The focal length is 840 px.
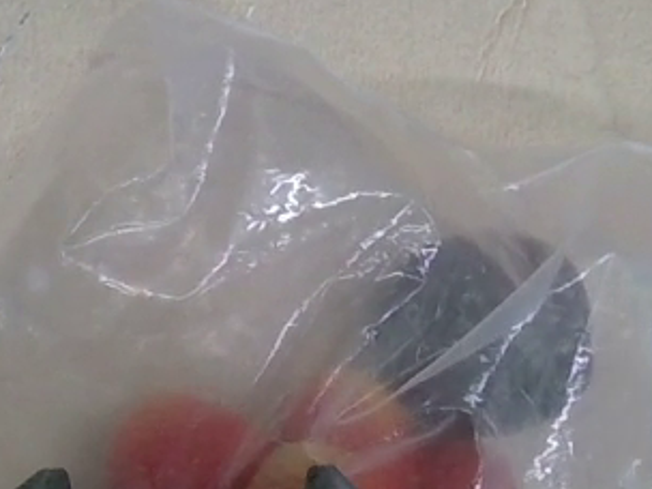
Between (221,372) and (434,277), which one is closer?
(221,372)

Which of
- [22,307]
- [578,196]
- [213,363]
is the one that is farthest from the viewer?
[578,196]

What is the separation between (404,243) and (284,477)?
73mm

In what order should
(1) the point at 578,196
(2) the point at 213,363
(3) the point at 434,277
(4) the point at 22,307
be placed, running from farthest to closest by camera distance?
(1) the point at 578,196 → (3) the point at 434,277 → (2) the point at 213,363 → (4) the point at 22,307

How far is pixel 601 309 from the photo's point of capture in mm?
272

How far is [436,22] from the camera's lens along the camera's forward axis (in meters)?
0.233

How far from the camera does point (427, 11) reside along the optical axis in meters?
0.231

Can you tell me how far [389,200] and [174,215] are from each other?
0.193ft

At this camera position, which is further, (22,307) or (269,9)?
(269,9)

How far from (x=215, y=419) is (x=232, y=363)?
1.6 cm

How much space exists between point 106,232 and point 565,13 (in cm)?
14.9

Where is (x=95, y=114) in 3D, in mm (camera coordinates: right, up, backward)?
(-52, 29, -187)

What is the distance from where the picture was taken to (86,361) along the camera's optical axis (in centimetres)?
18.5

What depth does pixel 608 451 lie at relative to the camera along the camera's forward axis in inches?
10.68

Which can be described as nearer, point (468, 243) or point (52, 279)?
point (52, 279)

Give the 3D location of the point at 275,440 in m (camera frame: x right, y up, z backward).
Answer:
(-0.012, -0.047, -0.196)

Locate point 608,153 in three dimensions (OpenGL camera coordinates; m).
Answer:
(0.084, 0.026, -0.265)

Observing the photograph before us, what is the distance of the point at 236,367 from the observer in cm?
20.2

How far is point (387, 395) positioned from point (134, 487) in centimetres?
7.1

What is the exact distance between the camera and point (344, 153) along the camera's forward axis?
21.6 cm

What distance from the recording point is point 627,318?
279 millimetres

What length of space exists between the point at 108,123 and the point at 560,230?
5.51 inches

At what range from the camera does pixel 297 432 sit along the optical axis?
0.201m
